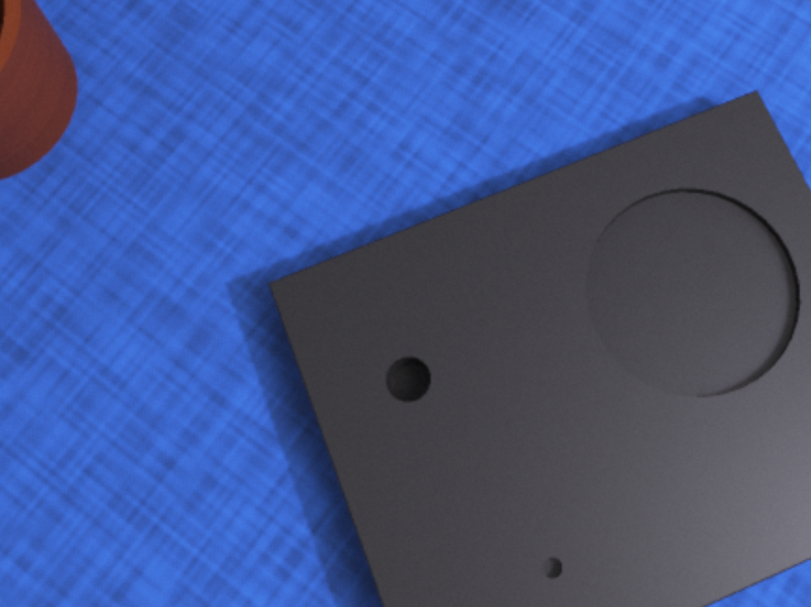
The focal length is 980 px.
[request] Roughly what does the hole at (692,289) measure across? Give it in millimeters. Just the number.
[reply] 53
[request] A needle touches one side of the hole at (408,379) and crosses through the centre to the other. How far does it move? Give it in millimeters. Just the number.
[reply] 11
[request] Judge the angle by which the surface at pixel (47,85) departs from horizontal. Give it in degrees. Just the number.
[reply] 84
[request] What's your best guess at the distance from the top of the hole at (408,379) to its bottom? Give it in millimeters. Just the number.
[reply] 13
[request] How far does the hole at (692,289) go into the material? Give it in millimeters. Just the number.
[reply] 3
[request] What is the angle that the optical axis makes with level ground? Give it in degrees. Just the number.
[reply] 77
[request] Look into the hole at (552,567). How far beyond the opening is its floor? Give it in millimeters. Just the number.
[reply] 3
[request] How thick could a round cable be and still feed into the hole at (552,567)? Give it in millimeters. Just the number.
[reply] 5
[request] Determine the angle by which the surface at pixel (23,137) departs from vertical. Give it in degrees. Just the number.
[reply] 6
